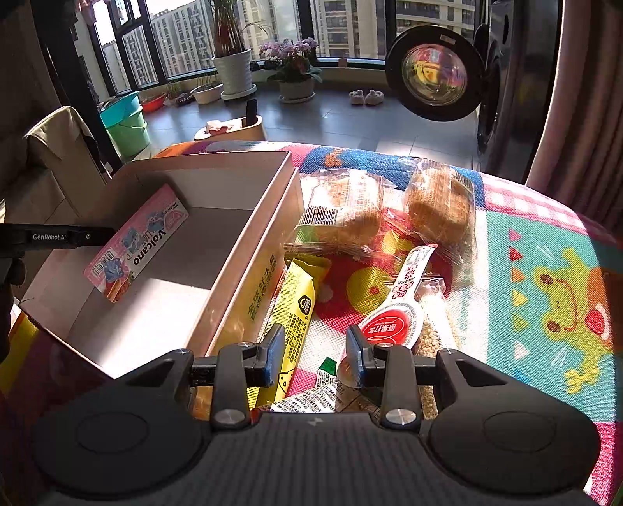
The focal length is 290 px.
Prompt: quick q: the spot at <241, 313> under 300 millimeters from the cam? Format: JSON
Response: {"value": true}

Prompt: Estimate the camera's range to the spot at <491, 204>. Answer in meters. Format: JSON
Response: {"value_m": 0.248}

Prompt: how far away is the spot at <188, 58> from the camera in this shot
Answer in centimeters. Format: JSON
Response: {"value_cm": 238.2}

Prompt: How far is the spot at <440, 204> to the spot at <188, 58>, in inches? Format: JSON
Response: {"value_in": 135.8}

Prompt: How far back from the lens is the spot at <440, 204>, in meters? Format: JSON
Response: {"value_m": 0.208}

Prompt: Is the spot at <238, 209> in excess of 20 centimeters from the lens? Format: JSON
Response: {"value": true}

